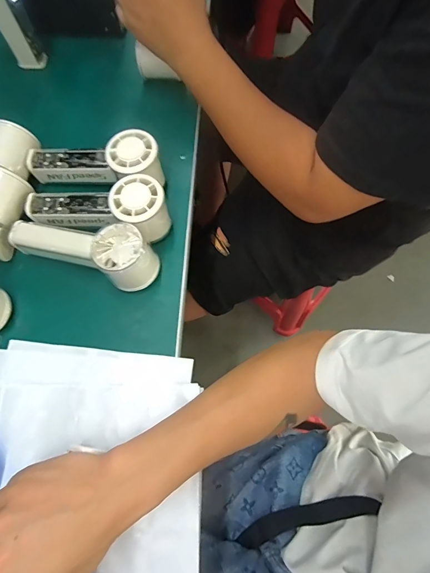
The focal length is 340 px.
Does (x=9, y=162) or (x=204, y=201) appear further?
(x=204, y=201)

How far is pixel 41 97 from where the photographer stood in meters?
0.483

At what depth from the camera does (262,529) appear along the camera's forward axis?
0.440m

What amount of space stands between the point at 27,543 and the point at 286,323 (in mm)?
915

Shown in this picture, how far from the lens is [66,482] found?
24.4 cm

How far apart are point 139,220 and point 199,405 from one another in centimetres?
19.1

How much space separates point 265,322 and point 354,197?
785 mm

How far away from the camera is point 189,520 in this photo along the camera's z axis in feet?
1.003

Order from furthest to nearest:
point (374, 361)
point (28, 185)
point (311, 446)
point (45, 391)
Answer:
point (311, 446) → point (28, 185) → point (45, 391) → point (374, 361)

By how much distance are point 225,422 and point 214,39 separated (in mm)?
402

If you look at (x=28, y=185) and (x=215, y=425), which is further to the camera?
(x=28, y=185)

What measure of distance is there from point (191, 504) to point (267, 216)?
0.420m

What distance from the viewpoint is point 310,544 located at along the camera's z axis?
15.25 inches

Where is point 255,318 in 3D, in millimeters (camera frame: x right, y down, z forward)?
(134, 105, 1104)

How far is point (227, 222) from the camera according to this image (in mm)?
602

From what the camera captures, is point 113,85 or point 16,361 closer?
point 16,361

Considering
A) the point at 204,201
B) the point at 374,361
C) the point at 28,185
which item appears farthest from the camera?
the point at 204,201

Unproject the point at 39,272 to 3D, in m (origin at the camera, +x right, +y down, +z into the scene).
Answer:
(-0.201, -0.016, 0.385)

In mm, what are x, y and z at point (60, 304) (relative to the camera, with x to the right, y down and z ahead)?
(-174, 20, 379)

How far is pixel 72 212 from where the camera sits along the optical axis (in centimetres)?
37.0

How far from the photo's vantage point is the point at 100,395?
1.125 feet

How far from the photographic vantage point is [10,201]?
36.6 cm

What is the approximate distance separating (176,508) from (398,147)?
1.264ft
